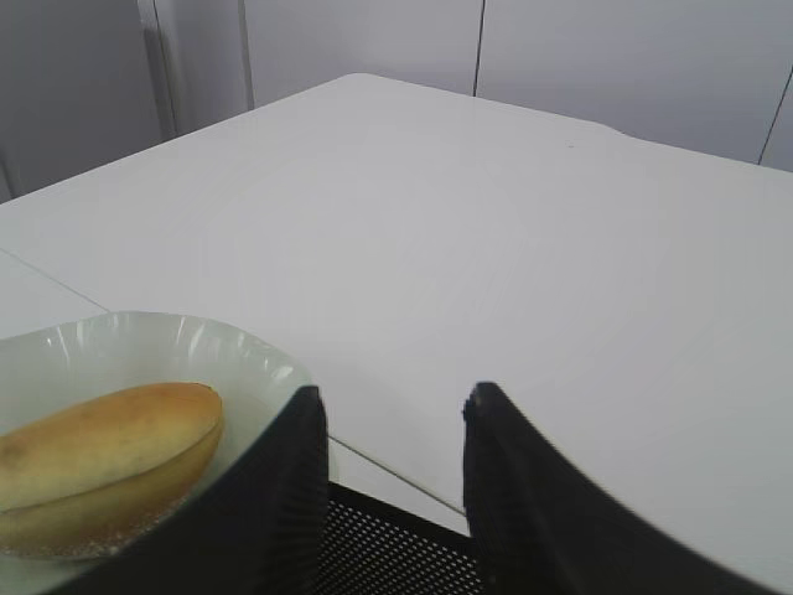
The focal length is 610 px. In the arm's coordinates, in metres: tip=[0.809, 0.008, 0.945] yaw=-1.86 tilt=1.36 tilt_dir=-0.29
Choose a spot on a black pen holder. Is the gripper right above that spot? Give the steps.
Black pen holder: at (397, 550)
Where the gripper would land: below the picture
Gap right in the picture ~ 0.006 m
Gap up in the picture ~ 0.024 m
Picture right, in the arm's axes = (cos(yaw), sin(yaw)) = (cos(-1.86), sin(-1.86)) = (-0.285, -0.958)
Picture up, in the arm's axes = (-sin(yaw), cos(yaw)) = (0.958, -0.285)
Move = gap right * picture right + gap up * picture up = 0.006 * (-0.285, -0.958) + 0.024 * (0.958, -0.285) = (0.021, -0.013) m
New position = tip + move = (0.809, 0.008) + (0.021, -0.013) = (0.830, -0.005) m
Distance to move = sqrt(0.021**2 + (-0.013)**2) = 0.025 m
Lined up (within 0.02 m)? 0.025 >= 0.02, so no
